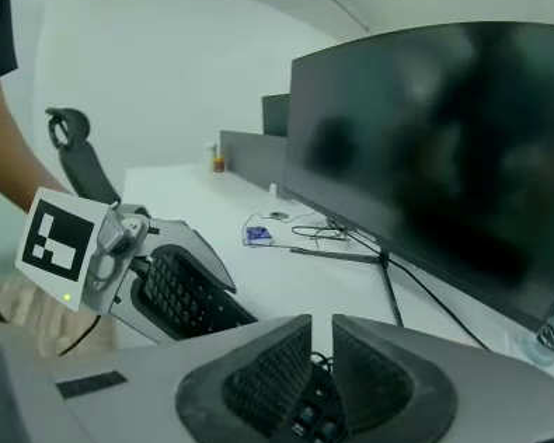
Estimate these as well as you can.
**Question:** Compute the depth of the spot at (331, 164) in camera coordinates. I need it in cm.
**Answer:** Approximately 37.9 centimetres.

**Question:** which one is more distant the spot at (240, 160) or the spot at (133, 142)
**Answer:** The spot at (133, 142).

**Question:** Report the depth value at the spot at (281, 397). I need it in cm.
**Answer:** Approximately 8.7 centimetres.

